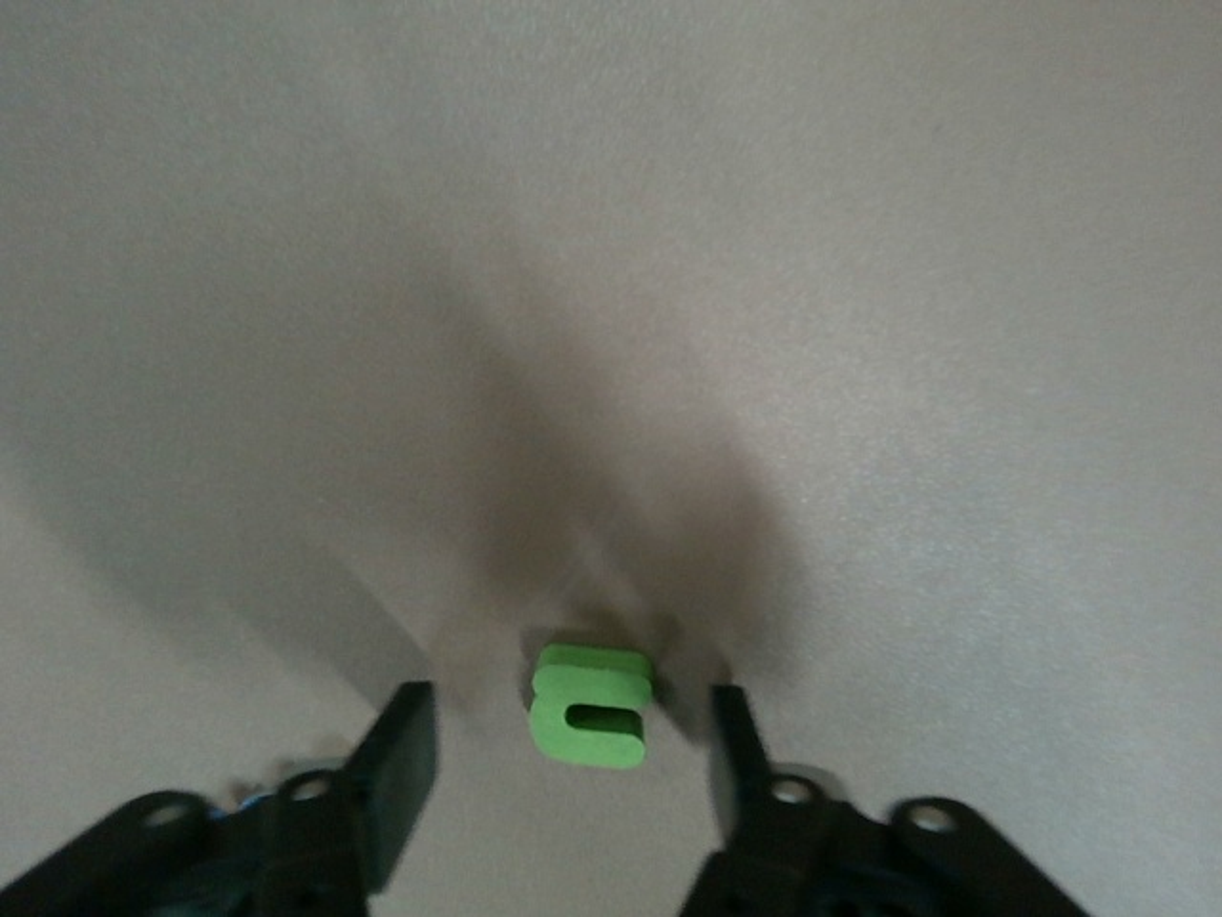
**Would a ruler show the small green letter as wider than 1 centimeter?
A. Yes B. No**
A

